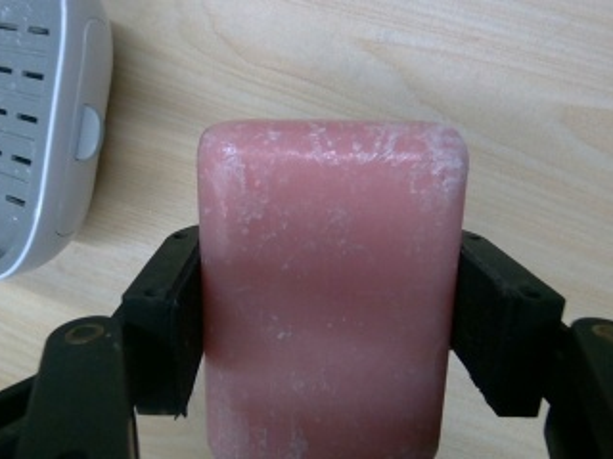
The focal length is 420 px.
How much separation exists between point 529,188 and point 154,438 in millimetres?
214

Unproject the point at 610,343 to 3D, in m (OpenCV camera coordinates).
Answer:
(0.047, 0.018, 0.066)

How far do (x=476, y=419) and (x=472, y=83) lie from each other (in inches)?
5.87

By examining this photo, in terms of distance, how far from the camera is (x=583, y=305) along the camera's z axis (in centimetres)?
18.2

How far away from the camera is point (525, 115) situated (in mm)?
175

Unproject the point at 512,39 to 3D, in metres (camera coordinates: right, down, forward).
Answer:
(0.083, -0.077, 0.172)

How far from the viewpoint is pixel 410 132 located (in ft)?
0.240

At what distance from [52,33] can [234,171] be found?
0.104 meters

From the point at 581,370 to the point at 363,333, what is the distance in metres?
0.034

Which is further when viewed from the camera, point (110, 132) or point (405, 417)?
point (110, 132)

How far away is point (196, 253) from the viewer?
0.085 metres

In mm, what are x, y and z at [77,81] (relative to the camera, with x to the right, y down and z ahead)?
(-78, -50, 137)

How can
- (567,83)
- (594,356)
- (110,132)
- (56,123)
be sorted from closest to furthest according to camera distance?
(594,356), (56,123), (567,83), (110,132)

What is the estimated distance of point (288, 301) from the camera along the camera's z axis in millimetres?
78

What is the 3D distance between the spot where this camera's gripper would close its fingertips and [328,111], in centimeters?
9.1

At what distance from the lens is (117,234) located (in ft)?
0.649

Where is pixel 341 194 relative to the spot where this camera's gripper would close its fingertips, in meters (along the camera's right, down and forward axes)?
(0.003, -0.013, -0.039)

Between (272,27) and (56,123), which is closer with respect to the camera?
(56,123)

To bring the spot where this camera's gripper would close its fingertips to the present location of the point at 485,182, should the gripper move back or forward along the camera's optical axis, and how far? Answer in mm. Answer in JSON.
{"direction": "forward", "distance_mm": 67}

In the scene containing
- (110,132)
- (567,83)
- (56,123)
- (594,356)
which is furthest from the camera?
(110,132)

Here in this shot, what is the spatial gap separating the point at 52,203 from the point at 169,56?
85 millimetres

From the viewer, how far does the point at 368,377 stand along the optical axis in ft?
0.264

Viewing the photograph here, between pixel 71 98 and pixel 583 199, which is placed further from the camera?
pixel 583 199

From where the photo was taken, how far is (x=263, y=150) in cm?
7.2

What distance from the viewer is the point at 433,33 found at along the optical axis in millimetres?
174

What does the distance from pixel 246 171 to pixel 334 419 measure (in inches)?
2.02

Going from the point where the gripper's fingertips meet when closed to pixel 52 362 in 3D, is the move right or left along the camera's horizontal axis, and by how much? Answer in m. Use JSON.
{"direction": "left", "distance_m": 0.040}
